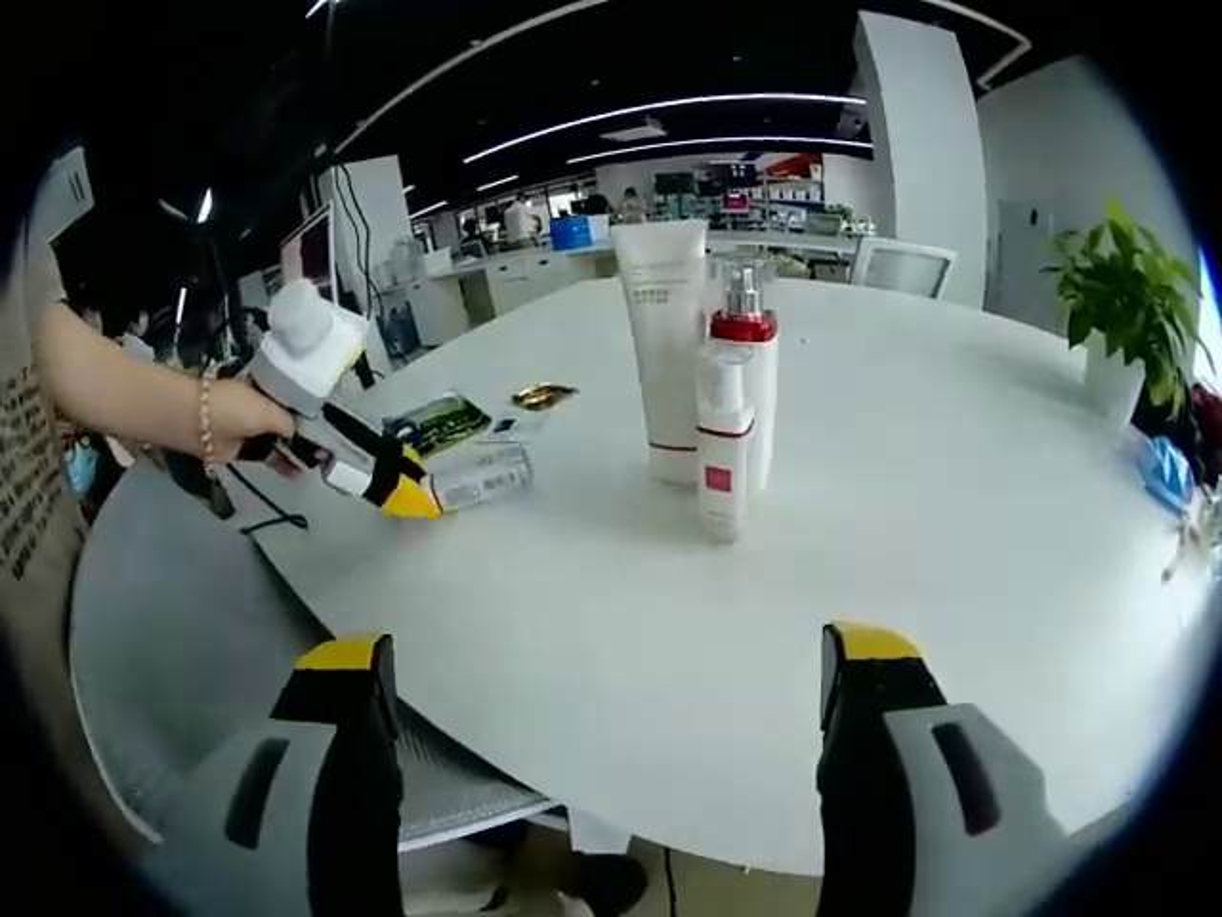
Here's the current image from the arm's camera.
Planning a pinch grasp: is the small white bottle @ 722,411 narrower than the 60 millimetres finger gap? Yes.
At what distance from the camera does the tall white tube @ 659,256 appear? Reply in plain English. In camera coordinates, the tall white tube @ 659,256 has a depth of 220 millimetres.
